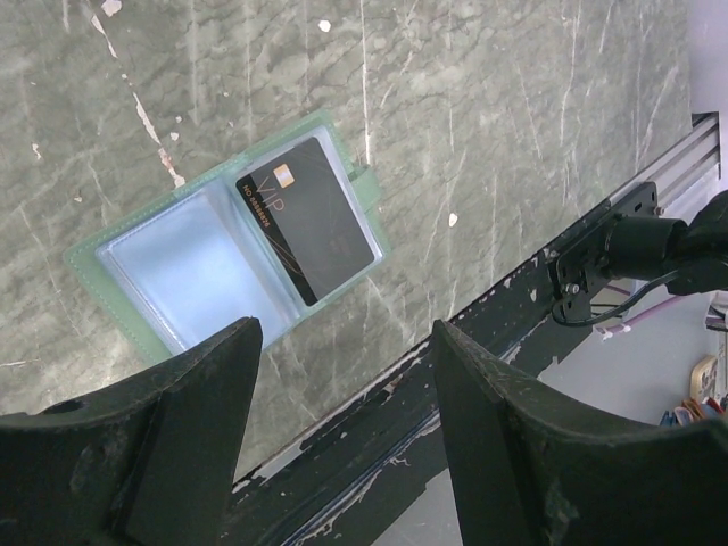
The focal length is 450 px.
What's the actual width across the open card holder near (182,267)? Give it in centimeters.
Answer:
about 9.9 cm
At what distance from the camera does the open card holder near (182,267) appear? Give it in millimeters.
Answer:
about 229 mm
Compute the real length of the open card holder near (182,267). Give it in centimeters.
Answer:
about 16.5 cm
